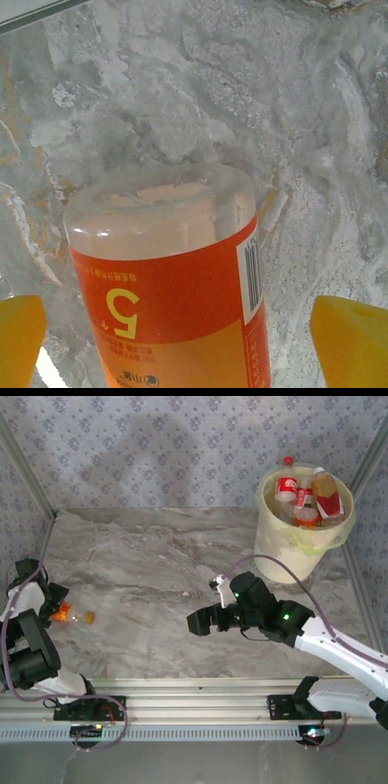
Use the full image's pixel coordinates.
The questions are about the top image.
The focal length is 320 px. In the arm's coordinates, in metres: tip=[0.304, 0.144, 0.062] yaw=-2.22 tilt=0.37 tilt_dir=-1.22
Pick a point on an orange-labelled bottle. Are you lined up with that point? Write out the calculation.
Orange-labelled bottle: pixel (169, 276)
Going straight down, the gripper lands at: (177, 313)
Error right in the image ~ -0.006 m
Error up in the image ~ 0.018 m
Image right, in the arm's axes = (cos(yaw), sin(yaw)) = (cos(-2.22), sin(-2.22)) = (-0.605, -0.797)
Image up, in the arm's axes = (-sin(yaw), cos(yaw)) = (0.797, -0.605)
Move = error right * image right + error up * image up = -0.006 * (-0.605, -0.797) + 0.018 * (0.797, -0.605) = (0.018, -0.006) m
Goal = tip + move = (0.304, 0.144) + (0.018, -0.006) = (0.322, 0.138) m
Distance to move = sqrt(0.018**2 + (-0.006)**2) = 0.019 m
Lined up (within 0.02 m)? 0.019 < 0.02, so yes
